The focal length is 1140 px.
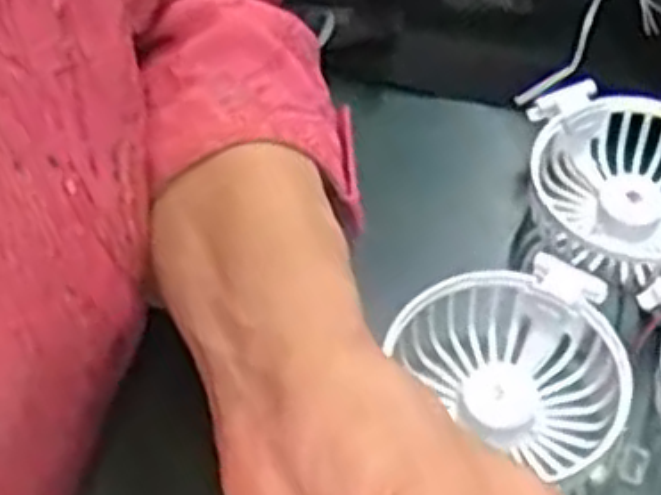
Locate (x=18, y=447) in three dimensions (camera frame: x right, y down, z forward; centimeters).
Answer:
(-8.7, 5.6, 32.5)

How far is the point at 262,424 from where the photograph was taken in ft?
1.003

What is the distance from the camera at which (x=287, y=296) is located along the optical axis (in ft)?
1.073

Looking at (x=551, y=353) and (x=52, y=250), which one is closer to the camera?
(x=52, y=250)

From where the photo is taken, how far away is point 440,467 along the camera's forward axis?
0.274 m

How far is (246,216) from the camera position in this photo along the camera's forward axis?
0.355 meters

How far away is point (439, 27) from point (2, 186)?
296 millimetres

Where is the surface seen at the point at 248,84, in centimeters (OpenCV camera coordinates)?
(-2.8, -5.7, 39.8)

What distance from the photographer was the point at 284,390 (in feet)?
0.990

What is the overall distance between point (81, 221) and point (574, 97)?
9.41 inches

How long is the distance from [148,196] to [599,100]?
214 mm

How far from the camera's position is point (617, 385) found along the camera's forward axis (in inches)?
16.55

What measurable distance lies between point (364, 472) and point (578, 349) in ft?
0.609

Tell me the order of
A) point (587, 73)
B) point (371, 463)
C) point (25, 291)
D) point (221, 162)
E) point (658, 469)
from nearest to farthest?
point (371, 463)
point (25, 291)
point (221, 162)
point (658, 469)
point (587, 73)

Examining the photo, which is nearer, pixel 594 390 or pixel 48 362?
pixel 48 362

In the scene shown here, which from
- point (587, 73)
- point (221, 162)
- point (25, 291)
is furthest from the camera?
point (587, 73)

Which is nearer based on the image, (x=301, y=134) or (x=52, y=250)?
(x=52, y=250)

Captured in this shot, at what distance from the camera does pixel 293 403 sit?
0.297 meters

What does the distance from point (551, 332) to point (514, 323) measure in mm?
15

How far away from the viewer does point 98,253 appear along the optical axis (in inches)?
14.06

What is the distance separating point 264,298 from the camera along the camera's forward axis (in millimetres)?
331

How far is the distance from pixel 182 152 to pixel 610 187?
0.195 meters

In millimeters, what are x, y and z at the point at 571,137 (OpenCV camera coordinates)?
(105, -48, 493)
